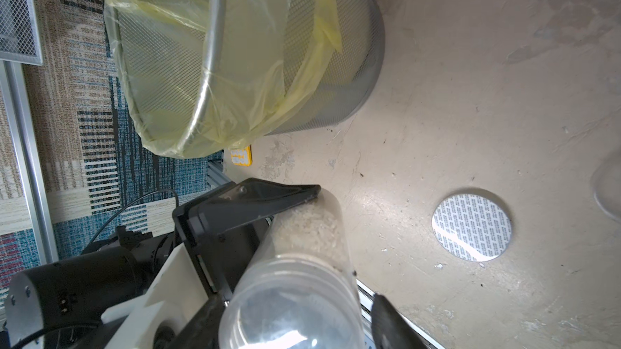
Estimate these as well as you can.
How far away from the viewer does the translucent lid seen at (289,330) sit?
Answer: 8.7 centimetres
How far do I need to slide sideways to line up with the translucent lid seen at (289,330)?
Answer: left by 0.4 centimetres
